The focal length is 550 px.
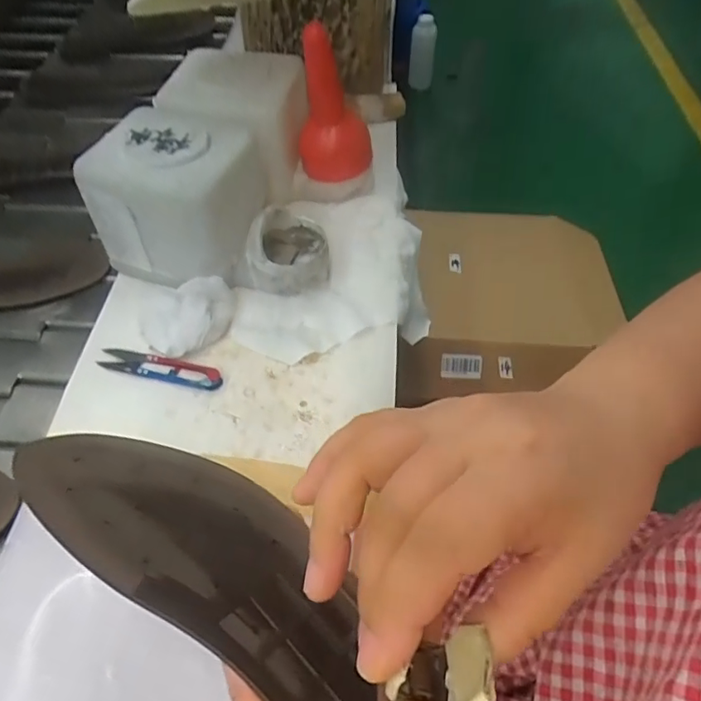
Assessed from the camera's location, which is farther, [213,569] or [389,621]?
[213,569]

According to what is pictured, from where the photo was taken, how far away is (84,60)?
0.80 m

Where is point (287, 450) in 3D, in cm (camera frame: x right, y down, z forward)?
(-4.5, 7.2, 40.0)

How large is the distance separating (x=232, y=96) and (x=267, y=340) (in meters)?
0.21

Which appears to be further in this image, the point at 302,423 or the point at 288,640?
the point at 302,423

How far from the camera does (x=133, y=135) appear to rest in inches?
17.17

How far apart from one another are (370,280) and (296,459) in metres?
0.19

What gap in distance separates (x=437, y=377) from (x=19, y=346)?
0.46 metres

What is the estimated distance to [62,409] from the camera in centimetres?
43.0

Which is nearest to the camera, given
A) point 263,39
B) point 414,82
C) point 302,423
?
point 302,423

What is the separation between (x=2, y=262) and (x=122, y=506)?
18.17 inches

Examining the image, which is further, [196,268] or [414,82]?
[414,82]

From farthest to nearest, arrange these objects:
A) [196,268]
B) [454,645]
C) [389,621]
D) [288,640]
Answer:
[196,268], [288,640], [454,645], [389,621]

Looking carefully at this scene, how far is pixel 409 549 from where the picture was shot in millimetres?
166

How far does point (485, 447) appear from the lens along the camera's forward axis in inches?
7.03

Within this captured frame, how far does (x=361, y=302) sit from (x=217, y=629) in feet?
1.05

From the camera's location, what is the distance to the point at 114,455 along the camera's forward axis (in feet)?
0.88

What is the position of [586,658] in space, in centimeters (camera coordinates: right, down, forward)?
(10.4, 13.5, 24.4)

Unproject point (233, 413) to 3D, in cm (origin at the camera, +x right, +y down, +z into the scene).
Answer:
(-8.8, 4.7, 41.6)

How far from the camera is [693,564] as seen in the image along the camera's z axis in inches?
8.75

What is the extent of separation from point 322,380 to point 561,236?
55.4 centimetres

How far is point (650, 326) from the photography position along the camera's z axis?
298 mm

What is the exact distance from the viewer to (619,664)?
0.769 feet
